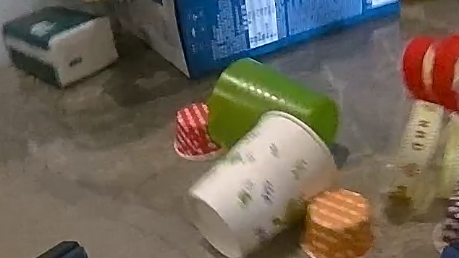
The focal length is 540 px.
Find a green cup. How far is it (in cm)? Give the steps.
Pixel: (248, 90)
Edges: (208, 104), (332, 100)
Apparent span = sqrt((332 - 208)^2 + (104 - 100)^2) = 124 px
Actual span ≈ 9.4 cm
Distance = focal length * actual span / apparent span = 540 * 9.4 / 124 = 40.9 cm
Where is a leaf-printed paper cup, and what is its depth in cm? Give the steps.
Pixel: (253, 196)
Edges: (208, 241), (315, 133)
Apparent span = sqrt((315 - 208)^2 + (241 - 133)^2) = 152 px
Actual span ≈ 9.7 cm
Distance = focal length * actual span / apparent span = 540 * 9.7 / 152 = 34.5 cm
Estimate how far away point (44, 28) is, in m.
0.605
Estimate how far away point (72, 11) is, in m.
0.657
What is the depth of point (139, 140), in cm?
48.2
